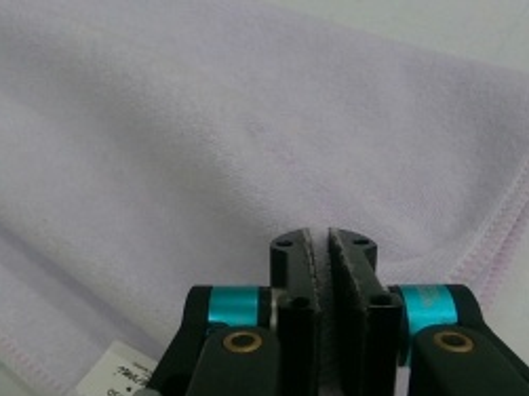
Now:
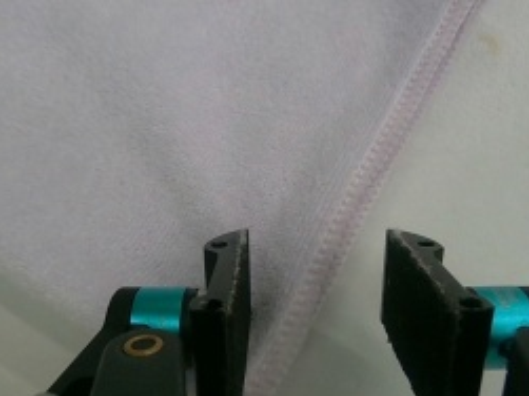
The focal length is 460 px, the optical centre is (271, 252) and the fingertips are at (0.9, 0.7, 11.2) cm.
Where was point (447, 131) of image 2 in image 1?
[527, 295]
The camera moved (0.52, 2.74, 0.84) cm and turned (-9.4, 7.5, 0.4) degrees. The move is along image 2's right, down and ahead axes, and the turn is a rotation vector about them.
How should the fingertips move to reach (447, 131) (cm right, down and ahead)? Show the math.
Same point in image 1: (527, 295)
Lens distortion: small
Without the rotation = (527, 295) rotated by (9.4, -7.5, -0.4) degrees = (453, 217)
Shift in y = 217 - 131 = 86 px
Pixels from centre = 217 - 252 = -35 px
Depth = (focal length * move down - pixels from centre * move ahead) / shift = (460 * 2.74 - (-35) * 0.84) / 86 = (1260.4 - (-29.4)) / 86 = 1289.8 / 86 = 15.0 cm
Right of the camera = (x - centre x) * depth / focal length = (447 - 271) * 15.0 / 460 = 5.7 cm
Down from the camera = (y - centre y) * depth / focal length = (131 - 252) * 15.0 / 460 = -3.9 cm
From the fingertips = (right, down, depth) - fingertips = (5.7, -3.9, 15.0) - (0.9, 0.7, 11.2) = (4.8, -4.6, 3.8) cm
If I closed now, would that point be between the fingertips? no
